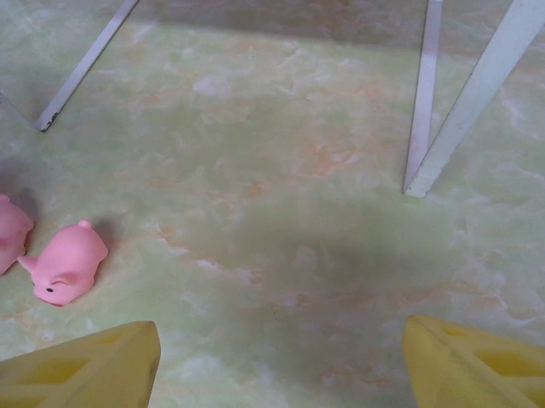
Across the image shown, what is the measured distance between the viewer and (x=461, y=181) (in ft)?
0.699

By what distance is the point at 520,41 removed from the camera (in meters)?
0.106

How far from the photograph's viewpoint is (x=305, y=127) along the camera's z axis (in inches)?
9.50

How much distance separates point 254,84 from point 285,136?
2.30 inches

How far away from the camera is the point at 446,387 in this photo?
2.82 inches

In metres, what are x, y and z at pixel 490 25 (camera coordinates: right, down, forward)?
(0.181, -0.150, 0.275)

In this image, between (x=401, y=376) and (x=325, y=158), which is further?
(x=325, y=158)

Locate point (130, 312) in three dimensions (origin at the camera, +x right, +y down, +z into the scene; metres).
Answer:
(-0.083, 0.062, 0.191)

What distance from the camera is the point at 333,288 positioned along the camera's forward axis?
189 mm

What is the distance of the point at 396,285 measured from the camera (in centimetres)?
18.7

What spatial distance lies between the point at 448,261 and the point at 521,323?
46 millimetres

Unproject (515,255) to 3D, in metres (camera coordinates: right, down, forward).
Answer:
(0.139, 0.029, 0.189)

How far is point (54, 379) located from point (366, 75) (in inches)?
10.42

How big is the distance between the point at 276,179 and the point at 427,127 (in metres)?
0.112

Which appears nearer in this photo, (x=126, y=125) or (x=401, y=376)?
(x=401, y=376)

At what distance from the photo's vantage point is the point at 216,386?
0.171 meters

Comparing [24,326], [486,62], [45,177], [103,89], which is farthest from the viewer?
[103,89]

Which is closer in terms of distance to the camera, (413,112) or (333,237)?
(333,237)

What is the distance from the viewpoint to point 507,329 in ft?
0.565

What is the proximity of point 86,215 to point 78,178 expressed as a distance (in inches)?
1.31

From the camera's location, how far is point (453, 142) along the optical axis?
0.155 m

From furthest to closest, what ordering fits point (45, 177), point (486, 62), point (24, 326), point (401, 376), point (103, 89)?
1. point (103, 89)
2. point (45, 177)
3. point (24, 326)
4. point (401, 376)
5. point (486, 62)

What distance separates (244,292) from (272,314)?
0.066ft
